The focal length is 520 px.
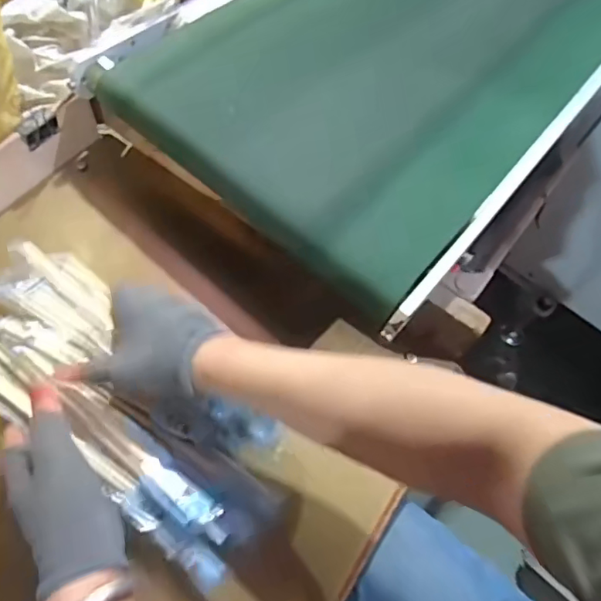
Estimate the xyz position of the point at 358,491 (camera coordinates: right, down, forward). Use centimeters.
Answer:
(4.9, 16.5, 47.8)

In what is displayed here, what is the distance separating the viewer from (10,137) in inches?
19.75

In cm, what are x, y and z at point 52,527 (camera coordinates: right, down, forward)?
(-15.3, 13.7, 32.5)

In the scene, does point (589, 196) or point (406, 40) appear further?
point (589, 196)

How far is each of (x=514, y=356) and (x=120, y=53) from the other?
0.938 meters

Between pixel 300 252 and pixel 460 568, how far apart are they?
12.21 inches

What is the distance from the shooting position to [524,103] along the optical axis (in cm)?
55.8

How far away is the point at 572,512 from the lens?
0.256 metres

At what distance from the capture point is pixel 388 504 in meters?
0.473

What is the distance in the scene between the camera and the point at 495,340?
3.674ft

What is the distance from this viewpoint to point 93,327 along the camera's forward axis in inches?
17.37

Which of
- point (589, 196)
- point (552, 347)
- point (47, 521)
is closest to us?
point (47, 521)

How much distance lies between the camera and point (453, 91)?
1.839 feet

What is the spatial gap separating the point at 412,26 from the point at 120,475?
56.3 cm

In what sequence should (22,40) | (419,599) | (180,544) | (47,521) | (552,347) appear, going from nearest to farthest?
1. (47,521)
2. (180,544)
3. (419,599)
4. (22,40)
5. (552,347)

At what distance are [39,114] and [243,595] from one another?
1.587 ft

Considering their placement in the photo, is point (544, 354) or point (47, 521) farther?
point (544, 354)

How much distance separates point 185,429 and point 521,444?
25.7 centimetres

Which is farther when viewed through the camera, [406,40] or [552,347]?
[552,347]

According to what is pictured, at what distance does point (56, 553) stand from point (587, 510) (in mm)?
289

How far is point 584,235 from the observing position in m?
0.916

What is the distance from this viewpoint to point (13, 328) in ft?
1.454

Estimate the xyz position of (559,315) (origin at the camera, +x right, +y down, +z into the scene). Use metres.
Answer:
(0.517, 0.024, 1.078)
